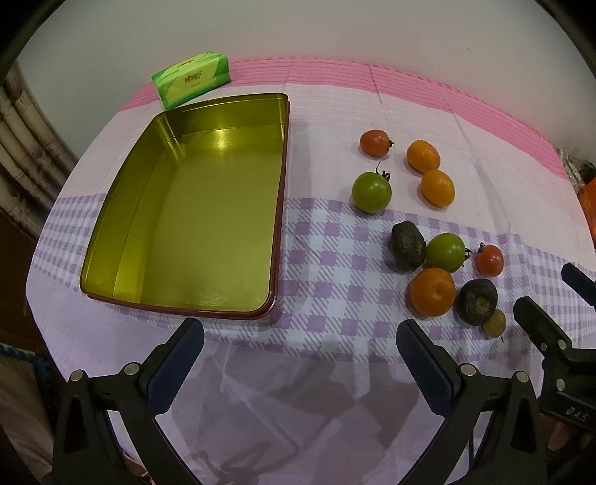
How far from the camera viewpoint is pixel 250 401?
0.141 meters

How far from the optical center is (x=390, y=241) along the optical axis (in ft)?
0.554

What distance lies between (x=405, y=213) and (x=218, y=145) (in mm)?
223

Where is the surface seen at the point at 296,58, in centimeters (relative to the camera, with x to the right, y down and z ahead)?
(-0.5, -41.5, 36.1)

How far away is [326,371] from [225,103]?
0.291m

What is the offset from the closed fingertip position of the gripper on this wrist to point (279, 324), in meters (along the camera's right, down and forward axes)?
(-0.014, 0.019, 0.034)

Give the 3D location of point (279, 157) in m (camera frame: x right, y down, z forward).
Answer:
(-0.021, -0.101, 0.231)

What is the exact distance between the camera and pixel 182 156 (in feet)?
0.786

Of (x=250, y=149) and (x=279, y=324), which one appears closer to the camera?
(x=279, y=324)

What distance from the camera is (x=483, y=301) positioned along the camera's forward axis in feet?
0.457

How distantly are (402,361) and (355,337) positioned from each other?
4.4 cm

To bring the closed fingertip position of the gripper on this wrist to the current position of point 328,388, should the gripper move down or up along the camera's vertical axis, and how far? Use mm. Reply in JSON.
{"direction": "down", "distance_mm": 64}

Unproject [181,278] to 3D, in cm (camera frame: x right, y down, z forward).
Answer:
(-10.2, 2.3, 18.0)

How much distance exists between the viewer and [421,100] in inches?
11.66

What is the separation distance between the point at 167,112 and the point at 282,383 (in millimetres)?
320

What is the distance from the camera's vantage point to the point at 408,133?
25.3 centimetres

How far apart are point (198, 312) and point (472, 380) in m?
0.139

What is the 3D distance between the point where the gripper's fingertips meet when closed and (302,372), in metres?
0.056

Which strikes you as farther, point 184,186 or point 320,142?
point 320,142

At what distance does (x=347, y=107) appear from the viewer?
275 millimetres

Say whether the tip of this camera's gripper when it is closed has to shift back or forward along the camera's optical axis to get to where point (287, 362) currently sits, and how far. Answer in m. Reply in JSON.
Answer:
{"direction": "forward", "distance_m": 0.022}

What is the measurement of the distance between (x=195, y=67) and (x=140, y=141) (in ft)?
0.633

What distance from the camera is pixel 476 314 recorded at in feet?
0.461

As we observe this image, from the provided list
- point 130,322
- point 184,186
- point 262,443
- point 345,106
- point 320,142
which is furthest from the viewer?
point 345,106

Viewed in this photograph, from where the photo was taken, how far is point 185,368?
0.079 meters

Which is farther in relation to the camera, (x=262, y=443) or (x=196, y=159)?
(x=196, y=159)

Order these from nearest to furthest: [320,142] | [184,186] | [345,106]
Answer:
[184,186] < [320,142] < [345,106]
